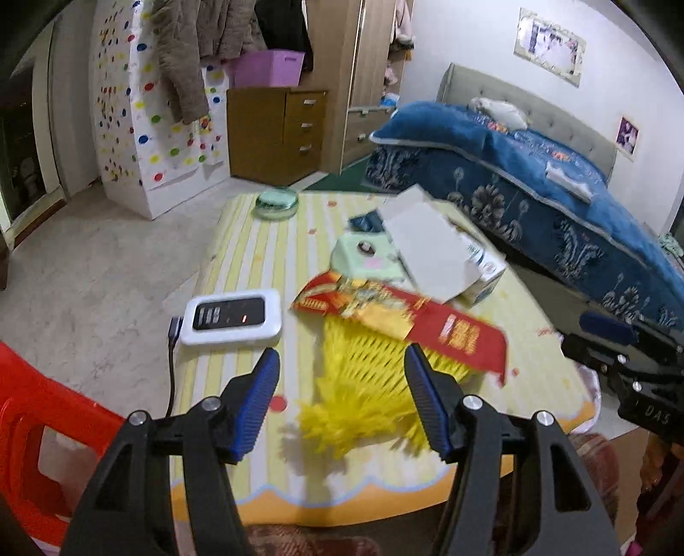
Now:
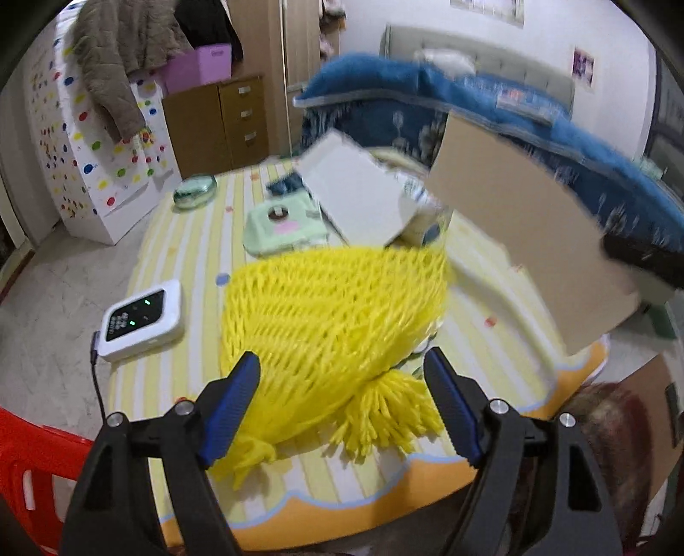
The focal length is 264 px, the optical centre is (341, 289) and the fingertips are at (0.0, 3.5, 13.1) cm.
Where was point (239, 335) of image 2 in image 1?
[339, 356]
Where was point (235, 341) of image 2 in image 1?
[335, 360]
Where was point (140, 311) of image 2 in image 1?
[235, 310]
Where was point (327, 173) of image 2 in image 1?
[407, 224]
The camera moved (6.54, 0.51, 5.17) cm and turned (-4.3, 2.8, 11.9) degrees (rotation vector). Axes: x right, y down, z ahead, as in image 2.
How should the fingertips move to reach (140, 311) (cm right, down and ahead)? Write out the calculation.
Match in image 1: (235, 310)
Lens distortion: too large to triangulate
Depth by eye ≈ 17.3 cm
Right of the camera ≈ -16.8 cm
Down from the camera ≈ 1.8 cm
Offset = (right, down, depth) - fingertips = (-16.8, 1.8, 17.3) - (0.0, 3.5, 13.1) = (-16.8, -1.7, 4.2) cm
If I closed now, would that point be between the fingertips? no
